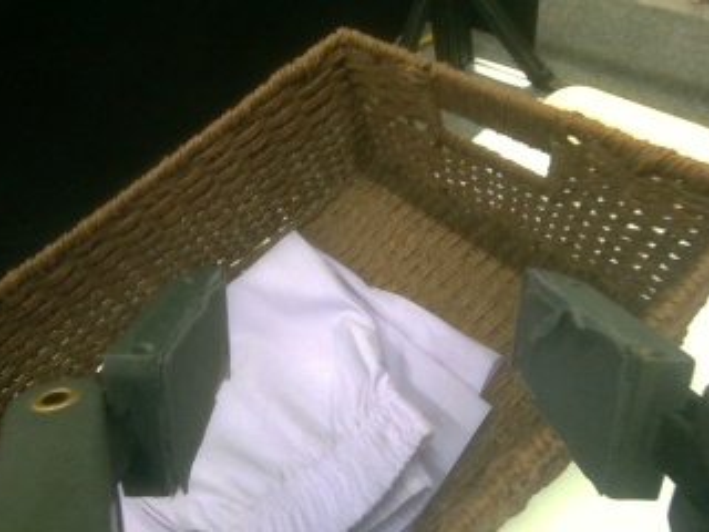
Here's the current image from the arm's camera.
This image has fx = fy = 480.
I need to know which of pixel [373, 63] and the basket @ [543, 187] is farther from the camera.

pixel [373, 63]

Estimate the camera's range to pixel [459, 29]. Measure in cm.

about 134.2 centimeters

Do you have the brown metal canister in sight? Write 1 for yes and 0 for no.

0

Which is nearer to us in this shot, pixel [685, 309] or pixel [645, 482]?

pixel [645, 482]

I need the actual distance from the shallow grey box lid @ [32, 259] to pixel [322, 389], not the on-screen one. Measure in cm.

shallow grey box lid not found

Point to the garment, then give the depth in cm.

[322, 408], 28.4 centimeters

